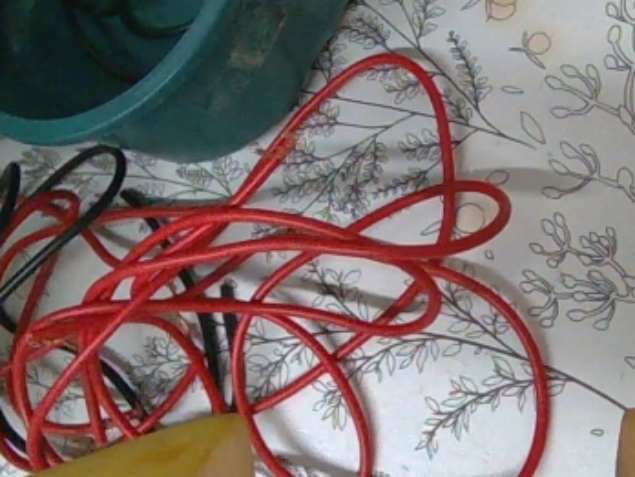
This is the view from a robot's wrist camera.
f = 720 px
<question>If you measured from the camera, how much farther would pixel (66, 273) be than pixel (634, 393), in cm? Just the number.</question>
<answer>8.9</answer>
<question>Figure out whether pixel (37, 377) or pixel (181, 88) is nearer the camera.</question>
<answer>pixel (181, 88)</answer>
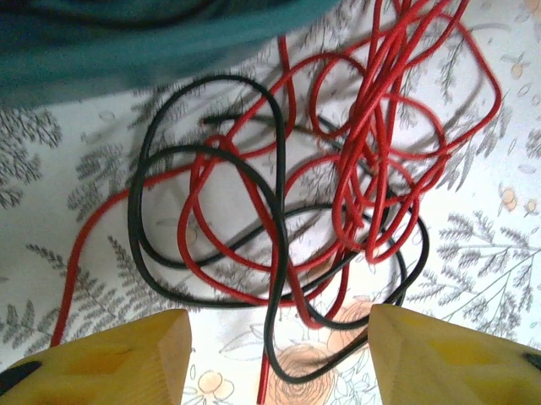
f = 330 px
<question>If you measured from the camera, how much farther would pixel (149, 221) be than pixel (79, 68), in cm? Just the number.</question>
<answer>6.7</answer>
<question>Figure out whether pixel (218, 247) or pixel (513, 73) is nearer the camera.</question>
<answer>pixel (218, 247)</answer>
